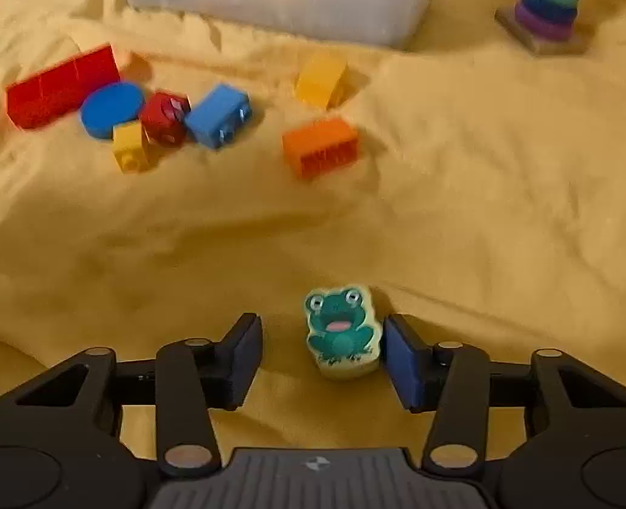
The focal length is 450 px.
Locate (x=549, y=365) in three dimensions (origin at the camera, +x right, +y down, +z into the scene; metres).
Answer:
(0.049, 0.024, 0.083)

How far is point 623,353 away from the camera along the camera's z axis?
15.6 centimetres

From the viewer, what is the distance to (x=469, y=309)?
169mm

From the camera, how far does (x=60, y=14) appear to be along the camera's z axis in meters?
0.29

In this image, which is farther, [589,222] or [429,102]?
[429,102]

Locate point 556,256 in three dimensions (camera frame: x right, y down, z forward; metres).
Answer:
(0.108, 0.003, 0.182)

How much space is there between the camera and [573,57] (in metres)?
0.28

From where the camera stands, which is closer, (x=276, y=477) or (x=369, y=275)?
(x=276, y=477)

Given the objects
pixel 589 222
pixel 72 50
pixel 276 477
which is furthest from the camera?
pixel 72 50

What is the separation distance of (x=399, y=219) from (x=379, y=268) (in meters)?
0.03

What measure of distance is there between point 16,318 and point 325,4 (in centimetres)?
23.8

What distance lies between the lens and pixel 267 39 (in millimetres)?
270

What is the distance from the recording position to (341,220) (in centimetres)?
19.0

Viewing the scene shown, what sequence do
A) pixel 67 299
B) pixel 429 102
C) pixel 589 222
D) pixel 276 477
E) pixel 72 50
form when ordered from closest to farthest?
pixel 276 477
pixel 67 299
pixel 589 222
pixel 429 102
pixel 72 50

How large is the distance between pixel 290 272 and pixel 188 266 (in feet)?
0.14

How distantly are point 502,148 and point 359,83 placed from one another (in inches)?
3.40

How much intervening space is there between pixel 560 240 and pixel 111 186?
212 mm

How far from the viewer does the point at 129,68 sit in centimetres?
24.2

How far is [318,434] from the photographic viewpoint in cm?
14.3

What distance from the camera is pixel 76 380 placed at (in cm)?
7.9

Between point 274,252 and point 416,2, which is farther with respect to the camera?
point 416,2

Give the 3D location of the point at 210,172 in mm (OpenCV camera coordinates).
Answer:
(-48, -37, 204)

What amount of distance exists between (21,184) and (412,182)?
199 millimetres
